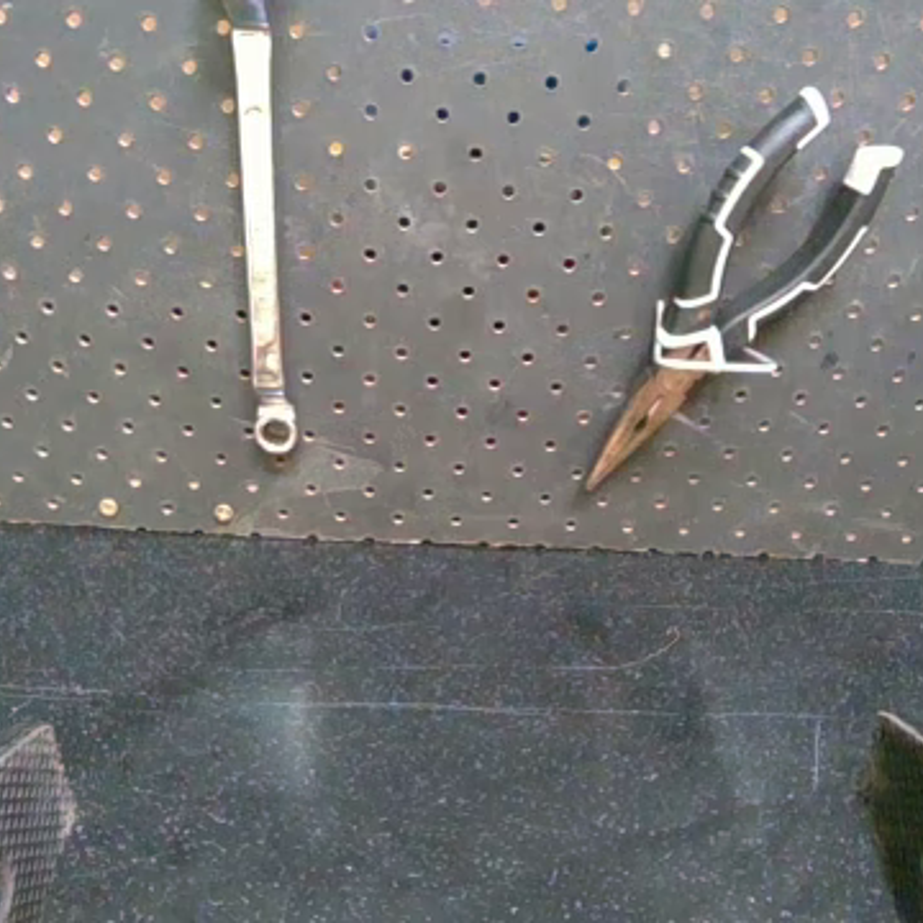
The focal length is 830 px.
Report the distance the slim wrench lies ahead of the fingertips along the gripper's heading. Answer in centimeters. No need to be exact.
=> Something like 24 cm.
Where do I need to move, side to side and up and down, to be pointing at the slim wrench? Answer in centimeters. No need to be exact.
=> Approximately 8 cm to the left and 7 cm up.
